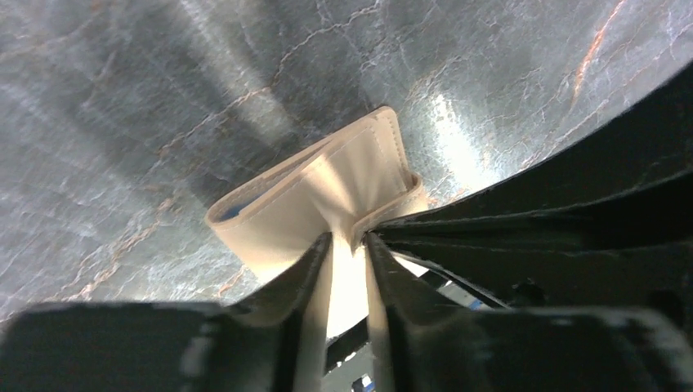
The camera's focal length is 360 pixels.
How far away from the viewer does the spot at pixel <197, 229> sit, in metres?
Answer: 0.13 m
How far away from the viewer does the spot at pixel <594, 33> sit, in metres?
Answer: 0.18 m
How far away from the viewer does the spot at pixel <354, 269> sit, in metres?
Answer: 0.16 m
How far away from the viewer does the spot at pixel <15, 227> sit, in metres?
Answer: 0.10 m
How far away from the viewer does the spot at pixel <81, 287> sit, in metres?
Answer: 0.12 m
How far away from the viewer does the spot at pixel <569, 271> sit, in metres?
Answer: 0.07 m
